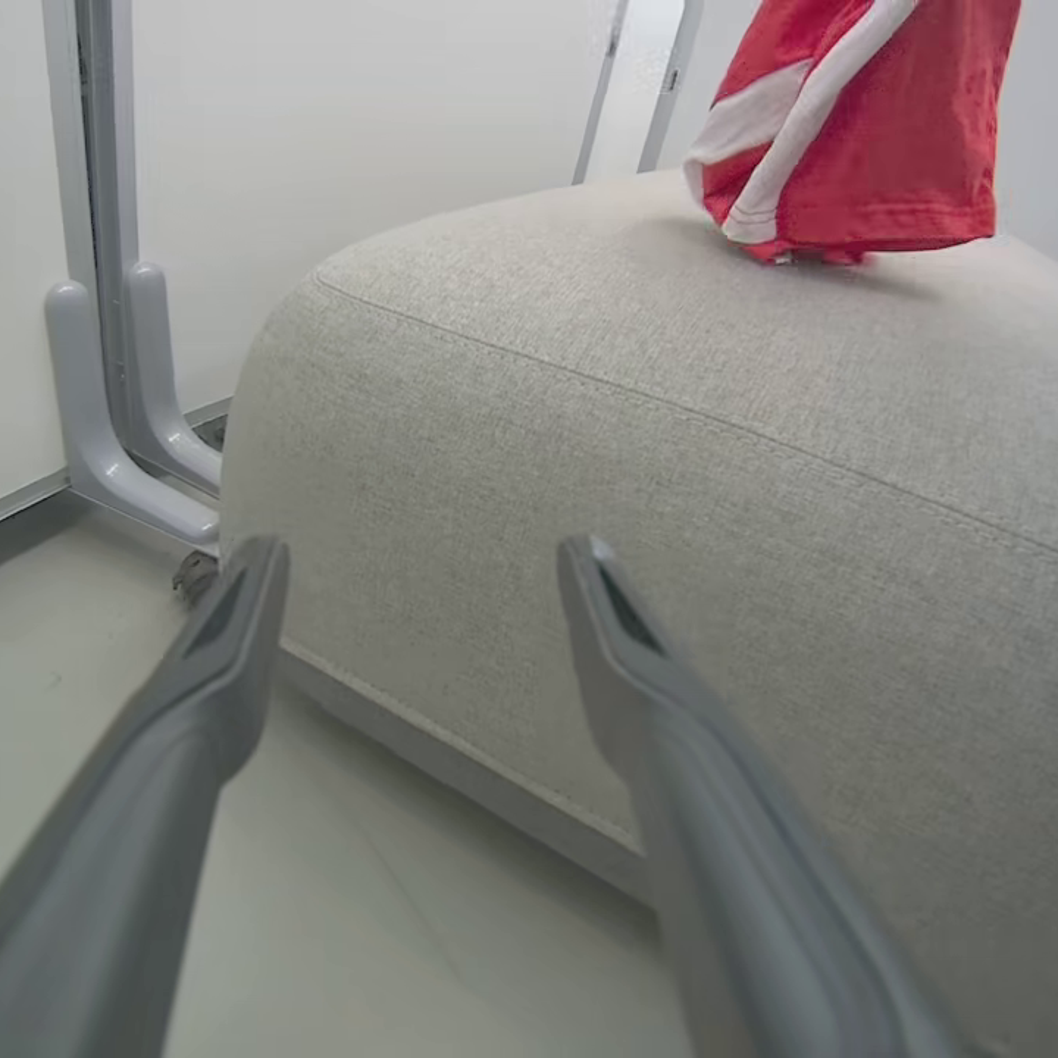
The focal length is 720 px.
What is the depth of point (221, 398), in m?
0.791
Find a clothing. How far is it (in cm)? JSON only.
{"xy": [848, 132], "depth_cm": 36.0}
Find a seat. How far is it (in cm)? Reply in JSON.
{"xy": [826, 487], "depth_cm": 27.3}
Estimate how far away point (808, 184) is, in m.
0.373
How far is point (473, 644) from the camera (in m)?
0.361
